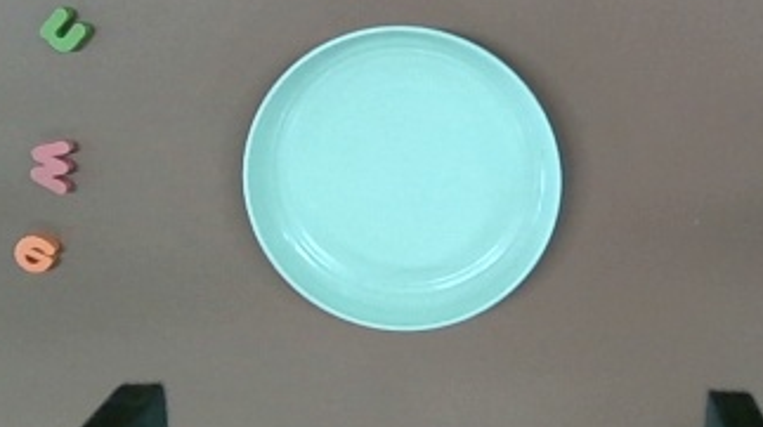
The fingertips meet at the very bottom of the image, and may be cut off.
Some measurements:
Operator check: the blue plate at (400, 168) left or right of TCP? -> left
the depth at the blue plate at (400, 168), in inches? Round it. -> roughly 23 inches
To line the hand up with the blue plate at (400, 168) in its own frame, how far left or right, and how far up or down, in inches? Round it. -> left by 2 inches, then down by 2 inches
